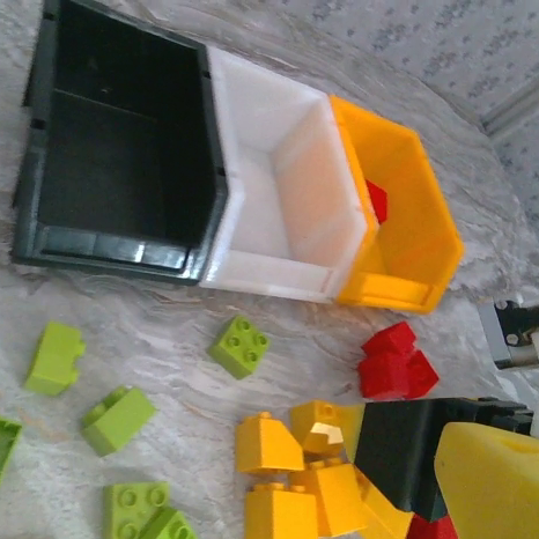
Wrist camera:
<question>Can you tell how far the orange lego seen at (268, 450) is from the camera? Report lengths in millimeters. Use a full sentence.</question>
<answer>The orange lego seen at (268, 450) is at a depth of 276 millimeters.</answer>
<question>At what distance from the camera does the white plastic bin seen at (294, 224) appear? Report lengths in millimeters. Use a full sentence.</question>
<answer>The distance from the camera to the white plastic bin seen at (294, 224) is 403 millimeters.</answer>
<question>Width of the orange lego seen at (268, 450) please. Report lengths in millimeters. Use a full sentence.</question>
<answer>The physical width of the orange lego seen at (268, 450) comes out to 39 millimeters.</answer>
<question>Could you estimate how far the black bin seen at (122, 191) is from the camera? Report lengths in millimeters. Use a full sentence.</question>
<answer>The black bin seen at (122, 191) lies at roughly 344 millimeters from the camera.</answer>
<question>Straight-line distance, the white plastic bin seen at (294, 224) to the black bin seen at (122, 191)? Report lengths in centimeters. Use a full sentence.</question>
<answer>The vector from the white plastic bin seen at (294, 224) to the black bin seen at (122, 191) has a length of 15.5 centimeters.</answer>
